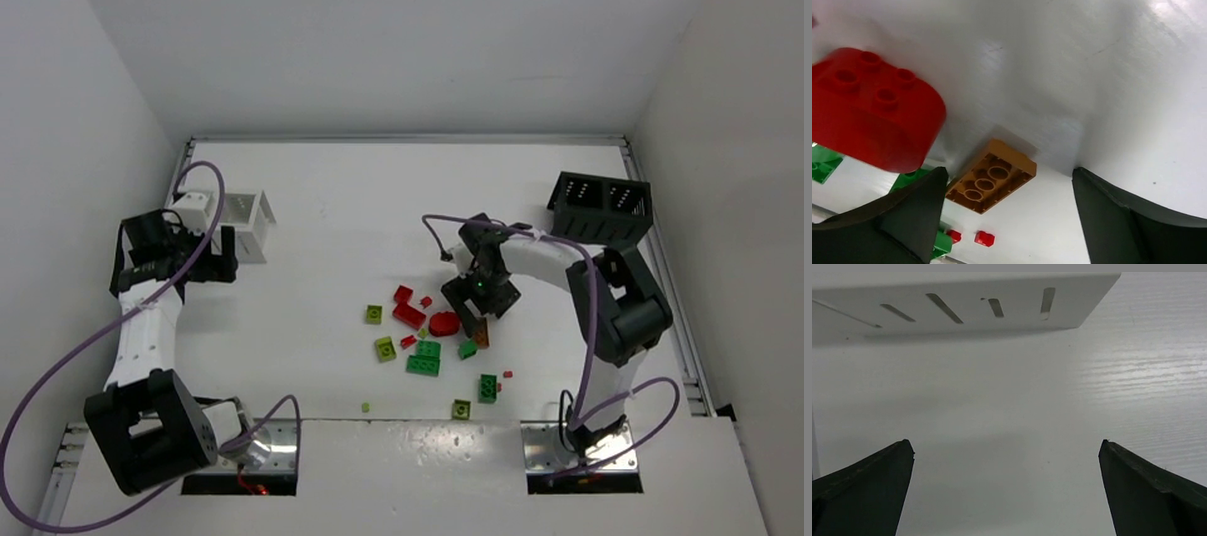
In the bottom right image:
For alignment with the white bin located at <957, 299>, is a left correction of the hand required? Yes
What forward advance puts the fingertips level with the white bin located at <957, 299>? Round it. About 3 inches
